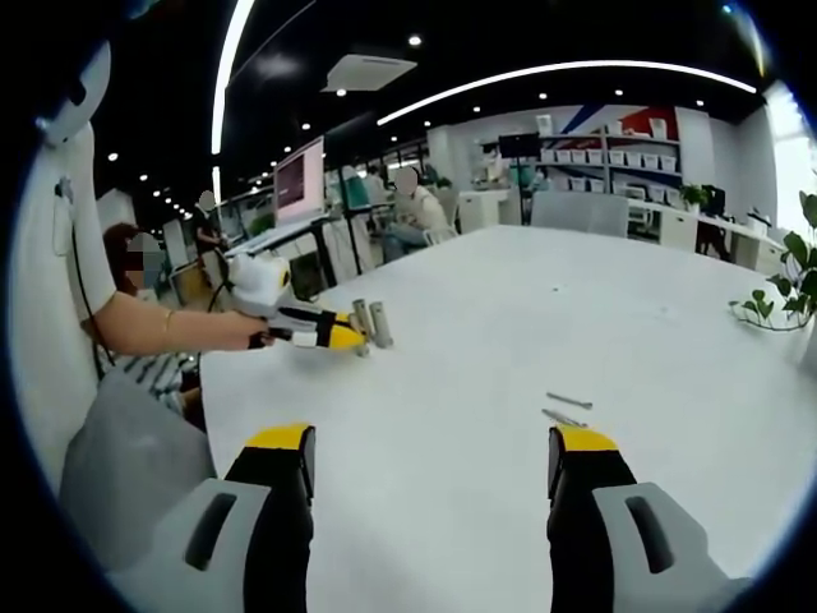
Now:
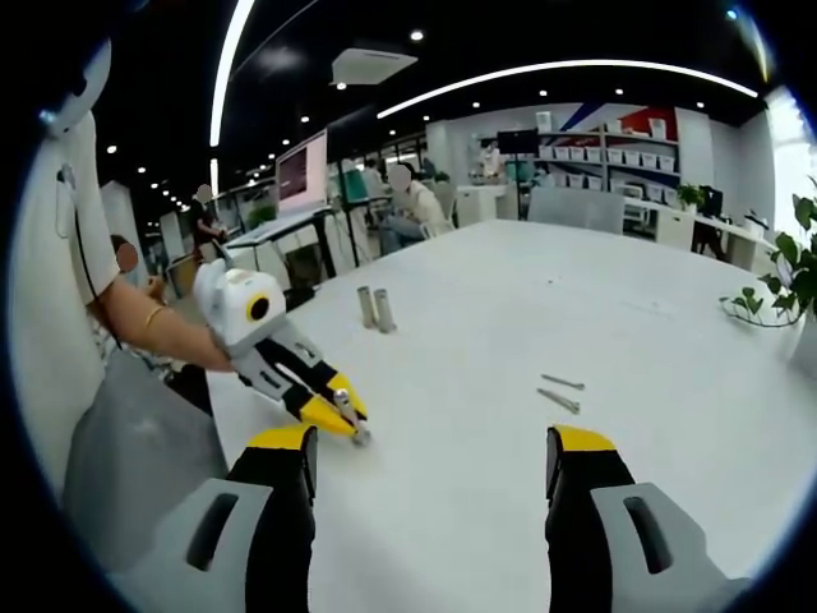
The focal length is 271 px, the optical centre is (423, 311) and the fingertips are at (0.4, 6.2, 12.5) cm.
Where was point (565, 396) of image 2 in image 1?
[572, 417]
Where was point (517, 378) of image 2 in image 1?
[519, 391]
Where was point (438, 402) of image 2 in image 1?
[437, 421]
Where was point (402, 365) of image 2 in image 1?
[400, 382]
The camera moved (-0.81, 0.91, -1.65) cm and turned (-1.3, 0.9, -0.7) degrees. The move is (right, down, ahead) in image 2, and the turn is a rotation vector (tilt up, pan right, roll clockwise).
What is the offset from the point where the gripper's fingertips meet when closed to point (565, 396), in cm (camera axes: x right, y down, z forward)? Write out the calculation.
Same point in image 1: (572, 417)
Lens distortion: too large to triangulate
Estimated depth ≈ 24.4 cm
Right of the camera ≈ 14.8 cm
Down from the camera ≈ 8.9 cm
Offset = (right, down, depth) - fingertips = (14.8, 8.9, 24.4) - (0.4, 6.2, 12.5) = (14.4, 2.7, 11.9) cm
Would the fingertips close on that exact spot? no
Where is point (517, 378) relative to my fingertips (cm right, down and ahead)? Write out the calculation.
Same point in image 1: (519, 391)
Lens distortion: too large to triangulate
Estimated depth ≈ 28.2 cm
Right of the camera ≈ 10.5 cm
Down from the camera ≈ 7.5 cm
Offset = (right, down, depth) - fingertips = (10.5, 7.5, 28.2) - (0.4, 6.2, 12.5) = (10.1, 1.3, 15.7) cm
Would the fingertips close on that exact spot? no
